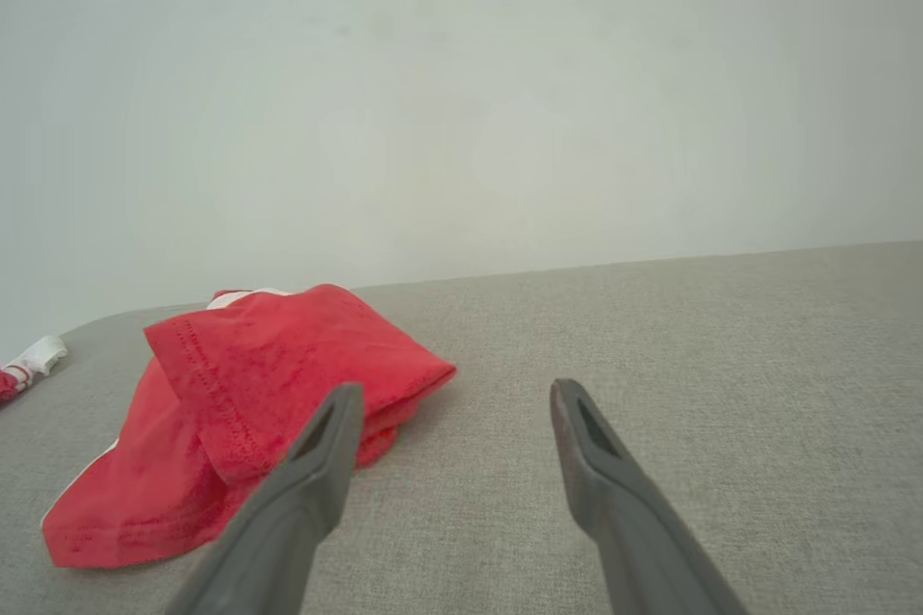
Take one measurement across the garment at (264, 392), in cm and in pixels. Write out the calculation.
Real size ≈ 19.6 cm
Opposite edges: (68, 487), (398, 328)
Apparent size = √((398 − 68)² + (487 − 328)²) = 366 px
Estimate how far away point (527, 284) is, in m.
0.417
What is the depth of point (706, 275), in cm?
37.3
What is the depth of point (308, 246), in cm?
66.5
